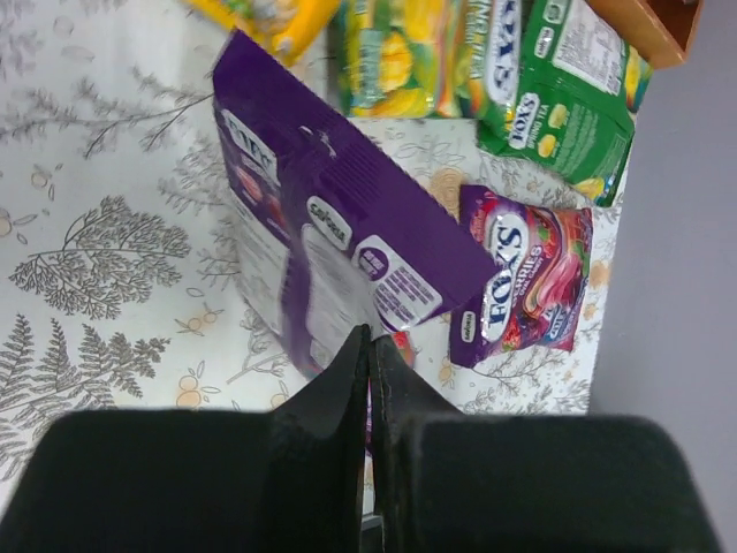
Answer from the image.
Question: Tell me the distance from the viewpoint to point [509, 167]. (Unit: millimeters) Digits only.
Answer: 362

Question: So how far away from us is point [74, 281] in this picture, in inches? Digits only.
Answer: 8.3

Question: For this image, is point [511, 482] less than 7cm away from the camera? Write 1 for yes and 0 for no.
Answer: 1

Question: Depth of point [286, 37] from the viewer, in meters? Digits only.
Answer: 0.222

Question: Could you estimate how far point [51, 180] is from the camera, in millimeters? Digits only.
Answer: 199

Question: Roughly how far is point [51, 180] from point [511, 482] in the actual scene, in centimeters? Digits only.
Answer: 23.5

